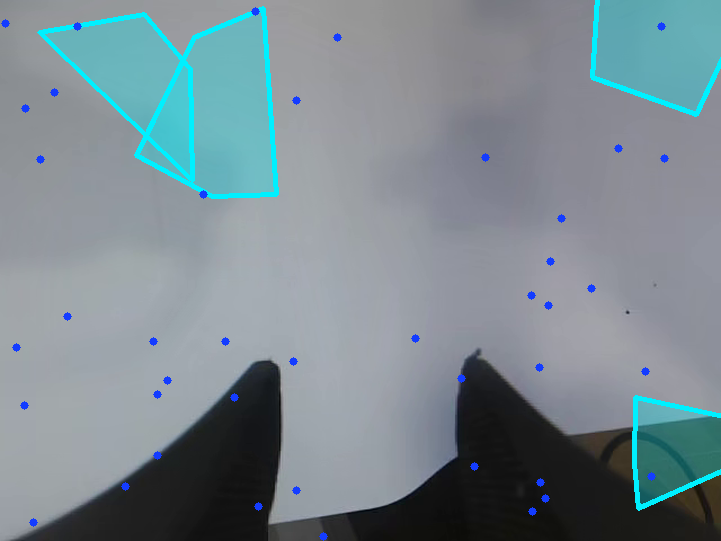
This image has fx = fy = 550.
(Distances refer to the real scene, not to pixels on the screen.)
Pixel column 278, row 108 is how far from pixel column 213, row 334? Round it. ~11 centimetres.
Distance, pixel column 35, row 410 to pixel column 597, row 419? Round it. ~29 centimetres.
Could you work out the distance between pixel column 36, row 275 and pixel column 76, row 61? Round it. ~10 centimetres.
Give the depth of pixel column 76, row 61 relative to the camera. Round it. ~24 centimetres.
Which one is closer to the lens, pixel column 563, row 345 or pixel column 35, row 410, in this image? Pixel column 35, row 410.
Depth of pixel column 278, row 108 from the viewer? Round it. ~27 centimetres.
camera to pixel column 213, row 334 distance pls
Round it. ~27 centimetres.
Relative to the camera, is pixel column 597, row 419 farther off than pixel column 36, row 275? Yes.
